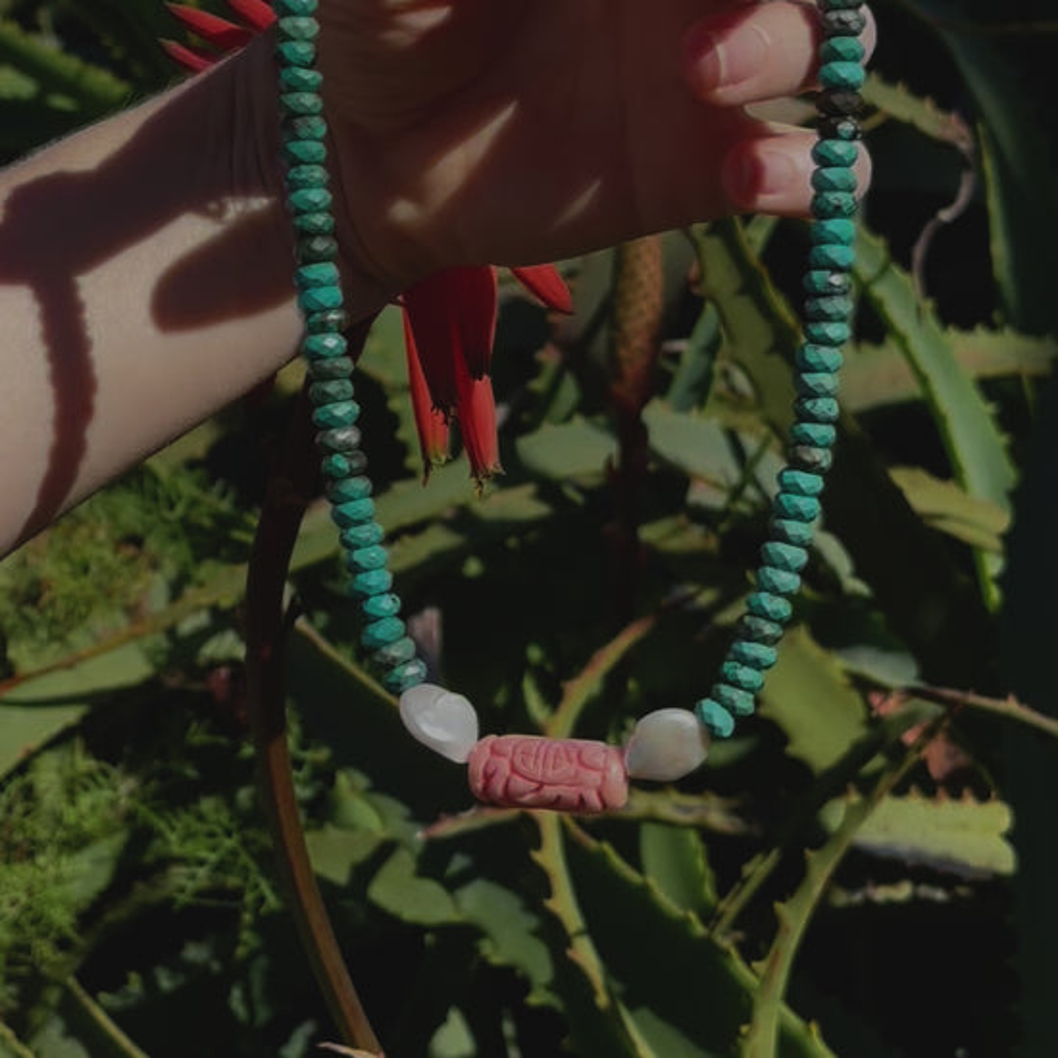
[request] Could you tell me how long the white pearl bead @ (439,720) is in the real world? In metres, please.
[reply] 0.016 meters.
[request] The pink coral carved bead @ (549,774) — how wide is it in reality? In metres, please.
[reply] It measures about 0.012 meters.
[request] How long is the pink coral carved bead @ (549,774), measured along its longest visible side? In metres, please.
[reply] It's 0.029 meters long.
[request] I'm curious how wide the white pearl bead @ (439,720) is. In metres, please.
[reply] Around 0.011 meters, I'd say.
